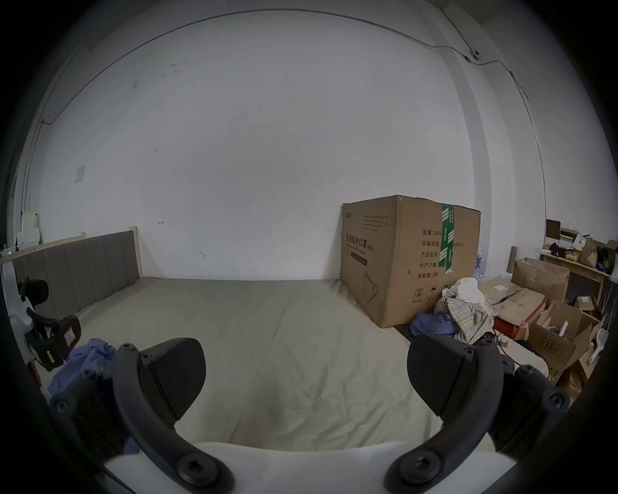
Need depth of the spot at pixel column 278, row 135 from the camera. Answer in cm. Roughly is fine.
The camera sees the spot at pixel column 278, row 135 at a depth of 103 cm.
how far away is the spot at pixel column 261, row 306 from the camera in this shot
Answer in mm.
The camera is separated from the spot at pixel column 261, row 306 by 789 mm.
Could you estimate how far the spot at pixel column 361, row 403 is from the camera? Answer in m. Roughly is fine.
The distance from the camera to the spot at pixel column 361, row 403 is 0.31 m.
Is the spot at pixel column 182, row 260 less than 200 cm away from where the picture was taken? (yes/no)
yes
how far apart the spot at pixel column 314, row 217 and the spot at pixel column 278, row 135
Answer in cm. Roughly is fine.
distance from the spot at pixel column 314, row 217 to the spot at pixel column 278, row 135 is roughly 59 cm
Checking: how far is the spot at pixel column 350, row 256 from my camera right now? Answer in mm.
Measured from the camera, the spot at pixel column 350, row 256 is 1015 mm away.
